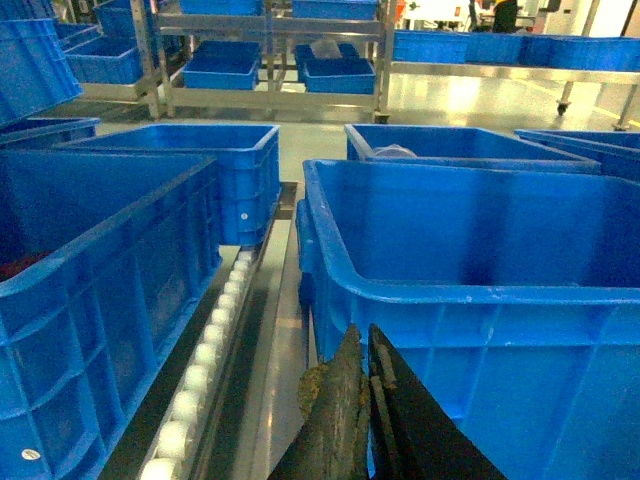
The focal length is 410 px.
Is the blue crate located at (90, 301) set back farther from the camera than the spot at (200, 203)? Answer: Nope.
